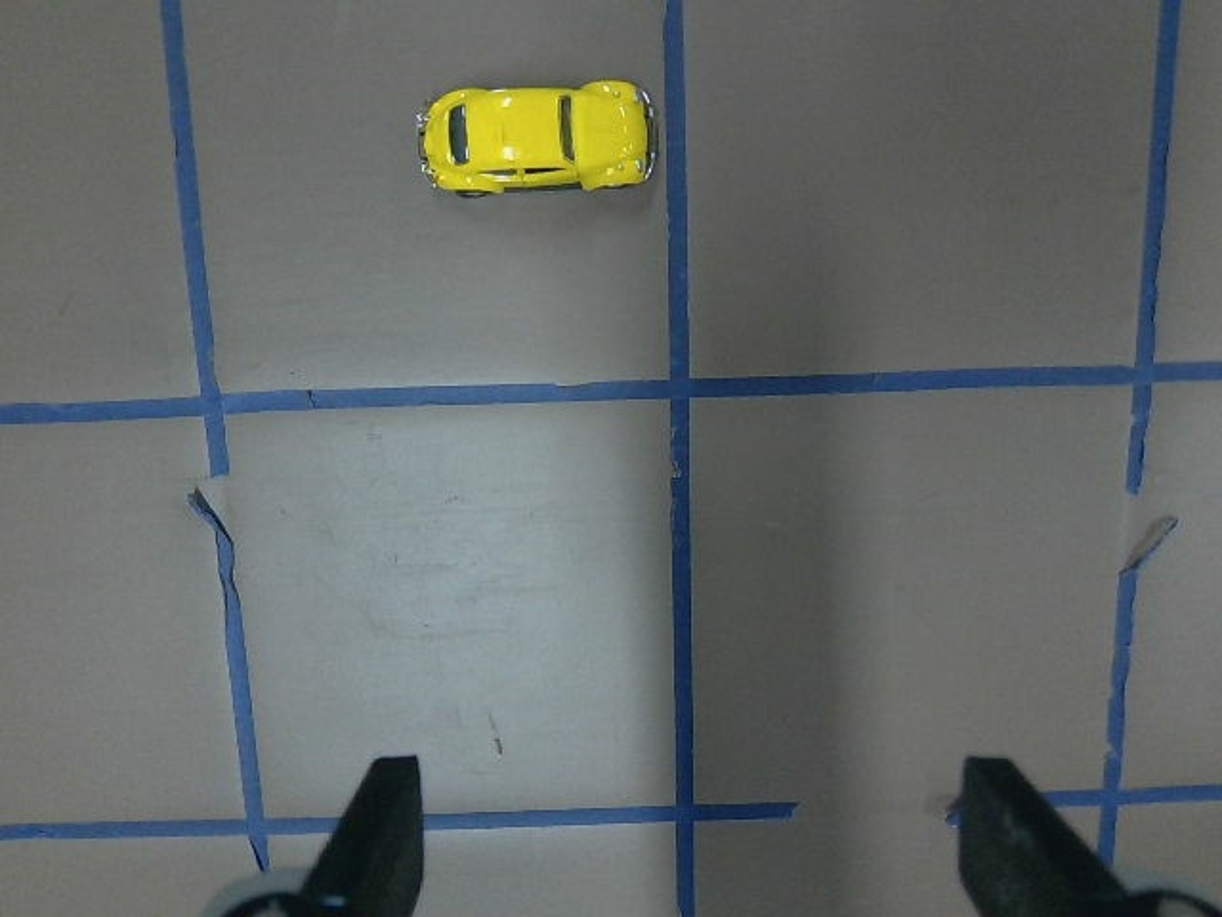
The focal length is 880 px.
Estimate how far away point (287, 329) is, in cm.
45.1
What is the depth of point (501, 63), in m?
0.433
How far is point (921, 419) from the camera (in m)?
0.463
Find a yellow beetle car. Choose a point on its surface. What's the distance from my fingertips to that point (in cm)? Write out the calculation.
Where the fingertips would meet: pixel (684, 778), depth: about 16.0 cm
Yellow beetle car: pixel (485, 142), depth: about 40.9 cm
Ahead = object depth - fingertip depth = 40.9 - 16.0 = 24.9 cm
Right of the fingertips: about -7.4 cm
Down from the fingertips: about -20.4 cm
Straight-line distance = sqrt(ahead^2 + right^2 + down^2) = sqrt(24.9^2 + (-7.4)^2 + (-20.4)^2) = 33.0 cm
